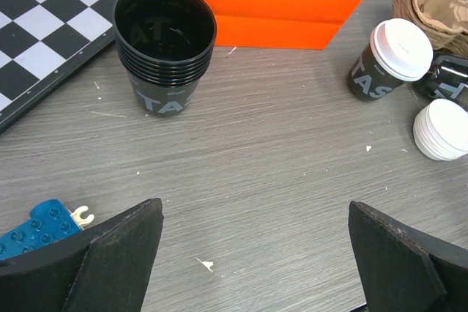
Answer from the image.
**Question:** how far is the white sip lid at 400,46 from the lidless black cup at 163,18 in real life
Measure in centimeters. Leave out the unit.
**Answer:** 29.0

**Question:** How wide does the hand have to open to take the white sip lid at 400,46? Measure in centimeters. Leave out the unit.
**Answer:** 8.6

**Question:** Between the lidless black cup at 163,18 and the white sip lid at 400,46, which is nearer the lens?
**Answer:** lidless black cup

